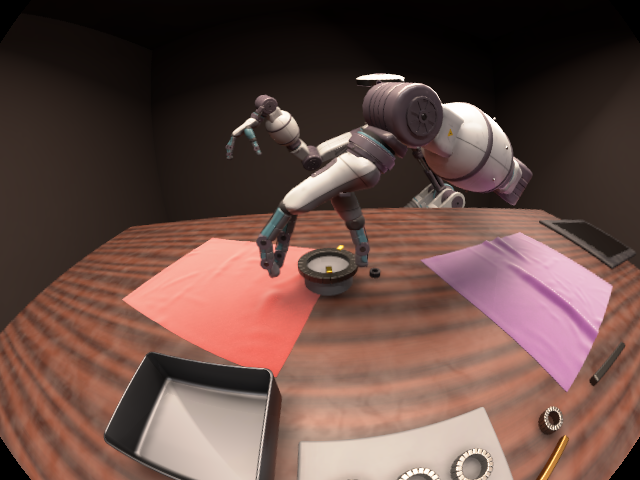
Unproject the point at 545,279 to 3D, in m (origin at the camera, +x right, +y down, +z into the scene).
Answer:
(0.517, 0.091, 0.329)

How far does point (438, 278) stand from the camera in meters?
0.397

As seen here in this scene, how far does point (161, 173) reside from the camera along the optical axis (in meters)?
2.301

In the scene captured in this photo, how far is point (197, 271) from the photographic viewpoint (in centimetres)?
46.1

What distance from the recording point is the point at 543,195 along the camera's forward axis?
1.511 m

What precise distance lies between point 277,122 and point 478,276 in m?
0.967

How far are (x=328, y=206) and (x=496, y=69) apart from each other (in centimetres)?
295.2

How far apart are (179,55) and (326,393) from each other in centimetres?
327.4

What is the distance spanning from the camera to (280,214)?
0.989 ft

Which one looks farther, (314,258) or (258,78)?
(258,78)

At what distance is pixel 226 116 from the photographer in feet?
6.837

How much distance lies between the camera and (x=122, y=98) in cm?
141.2

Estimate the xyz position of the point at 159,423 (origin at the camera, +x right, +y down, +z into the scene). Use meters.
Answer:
(-0.180, 0.206, 0.147)

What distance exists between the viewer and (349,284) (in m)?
0.388

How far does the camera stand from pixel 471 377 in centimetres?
19.7

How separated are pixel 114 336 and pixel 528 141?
10.626ft

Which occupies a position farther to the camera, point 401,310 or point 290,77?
point 290,77

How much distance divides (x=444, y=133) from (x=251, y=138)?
2.809ft

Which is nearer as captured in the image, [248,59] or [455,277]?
[455,277]

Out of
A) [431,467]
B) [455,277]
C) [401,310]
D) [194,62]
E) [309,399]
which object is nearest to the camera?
[431,467]

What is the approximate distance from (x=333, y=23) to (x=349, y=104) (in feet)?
3.374

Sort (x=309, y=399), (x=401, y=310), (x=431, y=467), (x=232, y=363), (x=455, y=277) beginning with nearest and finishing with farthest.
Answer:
(x=431, y=467)
(x=309, y=399)
(x=232, y=363)
(x=401, y=310)
(x=455, y=277)

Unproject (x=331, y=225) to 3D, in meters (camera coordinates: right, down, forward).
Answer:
(0.035, -0.044, 0.684)
